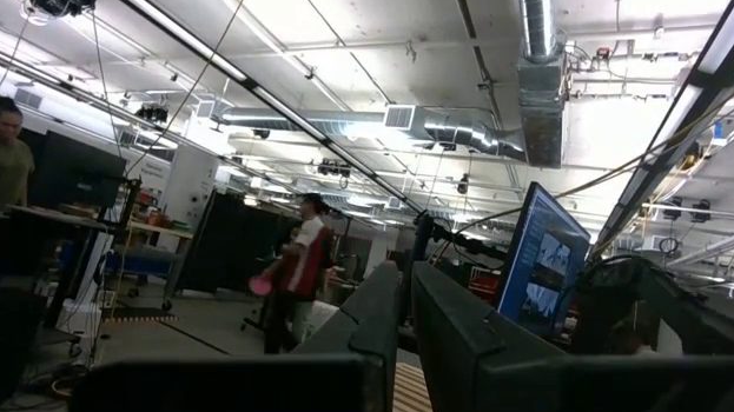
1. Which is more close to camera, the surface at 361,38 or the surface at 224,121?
the surface at 361,38
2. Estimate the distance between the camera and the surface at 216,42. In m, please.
3.84 m
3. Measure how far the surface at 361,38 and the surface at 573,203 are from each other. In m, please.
3.24 m
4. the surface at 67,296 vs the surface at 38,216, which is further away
the surface at 67,296
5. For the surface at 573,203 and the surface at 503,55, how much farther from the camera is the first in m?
1.60 m
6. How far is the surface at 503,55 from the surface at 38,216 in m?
3.59 m
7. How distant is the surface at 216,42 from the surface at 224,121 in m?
1.27 m
